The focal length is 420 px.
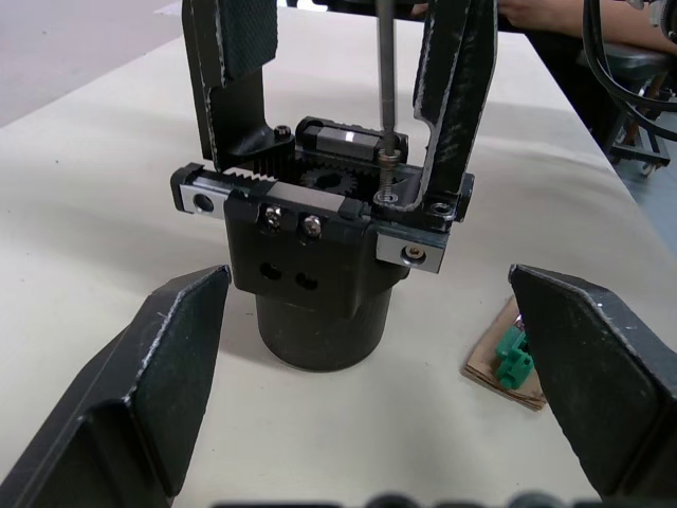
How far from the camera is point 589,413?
0.071 metres

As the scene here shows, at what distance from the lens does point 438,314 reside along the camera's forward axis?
0.540 ft

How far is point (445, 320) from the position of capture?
0.163m

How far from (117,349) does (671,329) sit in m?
0.199

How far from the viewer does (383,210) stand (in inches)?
4.07

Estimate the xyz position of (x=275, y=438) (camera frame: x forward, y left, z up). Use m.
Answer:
(0.123, 0.018, -0.055)

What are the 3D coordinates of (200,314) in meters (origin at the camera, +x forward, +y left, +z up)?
(0.081, 0.027, -0.012)

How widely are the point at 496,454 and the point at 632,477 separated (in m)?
0.065

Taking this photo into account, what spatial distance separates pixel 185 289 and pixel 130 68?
354 millimetres

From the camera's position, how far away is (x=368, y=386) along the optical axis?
138 mm

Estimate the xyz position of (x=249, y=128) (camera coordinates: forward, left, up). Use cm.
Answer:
(12.2, 2.6, 3.6)

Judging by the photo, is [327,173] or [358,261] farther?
[327,173]

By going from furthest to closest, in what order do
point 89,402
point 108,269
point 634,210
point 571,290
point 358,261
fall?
point 634,210, point 108,269, point 358,261, point 571,290, point 89,402

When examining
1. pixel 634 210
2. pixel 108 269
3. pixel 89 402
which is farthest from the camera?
pixel 634 210

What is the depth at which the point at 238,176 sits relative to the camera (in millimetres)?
122

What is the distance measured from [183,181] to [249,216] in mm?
28

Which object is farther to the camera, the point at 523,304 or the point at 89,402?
the point at 523,304

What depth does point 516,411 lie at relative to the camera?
0.442 ft

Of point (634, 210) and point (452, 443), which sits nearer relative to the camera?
point (452, 443)

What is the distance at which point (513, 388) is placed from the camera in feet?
0.452

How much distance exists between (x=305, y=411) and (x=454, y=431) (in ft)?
0.153

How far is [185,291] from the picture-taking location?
0.250ft

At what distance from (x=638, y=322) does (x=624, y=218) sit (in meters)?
0.198
